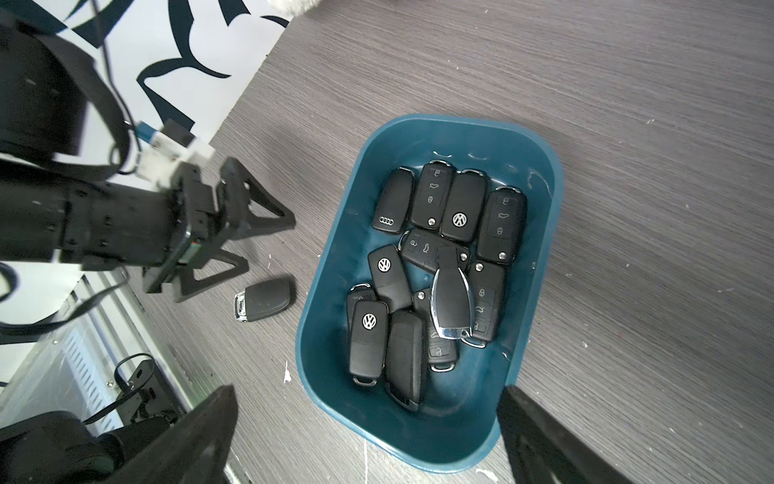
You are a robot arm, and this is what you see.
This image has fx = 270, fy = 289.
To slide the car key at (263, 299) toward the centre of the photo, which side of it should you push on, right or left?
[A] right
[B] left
[B]
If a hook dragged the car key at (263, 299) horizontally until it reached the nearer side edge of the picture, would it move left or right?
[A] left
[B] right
[A]
